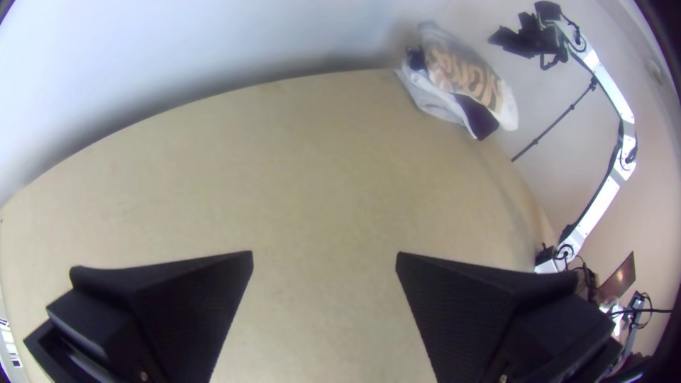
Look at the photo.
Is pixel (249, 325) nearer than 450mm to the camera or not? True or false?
True

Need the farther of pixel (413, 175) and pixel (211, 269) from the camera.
pixel (413, 175)

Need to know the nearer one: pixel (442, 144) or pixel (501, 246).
pixel (501, 246)

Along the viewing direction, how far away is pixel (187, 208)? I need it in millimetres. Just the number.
257

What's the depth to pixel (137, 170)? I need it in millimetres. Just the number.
254

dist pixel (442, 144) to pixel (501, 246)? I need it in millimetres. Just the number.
258

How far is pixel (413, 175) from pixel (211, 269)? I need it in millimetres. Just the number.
389

